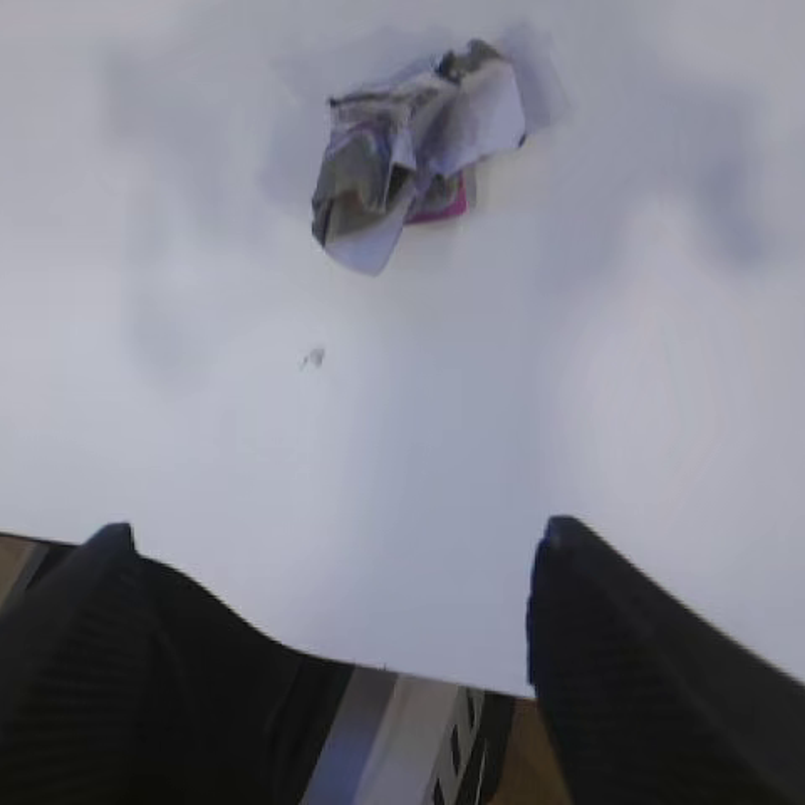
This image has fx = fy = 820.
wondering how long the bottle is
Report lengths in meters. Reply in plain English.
I'd need a view that shows the bottle, and this one doesn't.

The crumpled paper ball — how long is it? Report lengths in meters. Reply in plain English.
0.058 m.

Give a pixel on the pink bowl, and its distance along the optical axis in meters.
The camera can't see the pink bowl from here.

